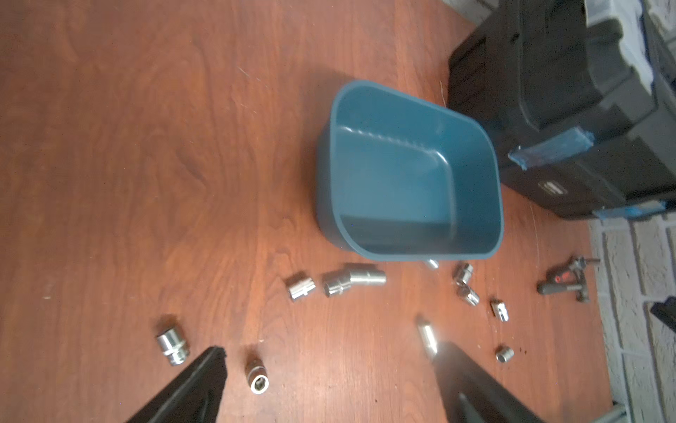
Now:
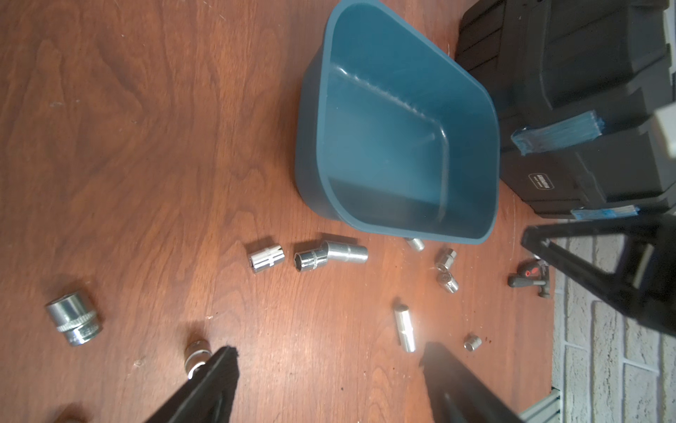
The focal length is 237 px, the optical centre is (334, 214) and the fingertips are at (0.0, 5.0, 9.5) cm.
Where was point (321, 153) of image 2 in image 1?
[336, 205]
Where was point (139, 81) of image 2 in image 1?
[203, 171]
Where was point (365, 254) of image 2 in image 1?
[384, 277]
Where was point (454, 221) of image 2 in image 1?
[463, 238]
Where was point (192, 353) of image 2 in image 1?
[251, 369]
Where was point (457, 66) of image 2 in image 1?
[446, 110]
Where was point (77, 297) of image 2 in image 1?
[174, 330]
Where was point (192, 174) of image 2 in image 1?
[242, 230]
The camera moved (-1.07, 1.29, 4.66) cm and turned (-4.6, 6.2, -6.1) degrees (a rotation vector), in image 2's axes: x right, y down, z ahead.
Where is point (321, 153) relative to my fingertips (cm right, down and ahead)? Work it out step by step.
Match in image 1: (336, 205)
Lens distortion: small, but non-square pixels can throw off triangulation
Depth by eye: about 15.3 cm
Right of the camera: about -0.8 cm
Down from the camera: about -3.7 cm
From the fingertips = (right, down, depth) - fingertips = (-0.8, -3.7, 15.3) - (0.0, 5.0, 9.5) = (-0.8, -8.7, 5.8) cm
Between the fingers? no
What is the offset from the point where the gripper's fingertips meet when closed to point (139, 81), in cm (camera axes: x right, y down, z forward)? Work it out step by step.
Match in image 1: (203, 171)
Lens distortion: small, but non-square pixels can throw off triangulation
Depth by eye: about 15.6 cm
Right of the camera: about -12.9 cm
Down from the camera: about -8.2 cm
From the fingertips = (right, down, depth) - fingertips = (-12.9, -8.2, 15.6) - (0.0, 5.0, 9.5) = (-12.9, -13.2, 6.1) cm
Between the fingers? no
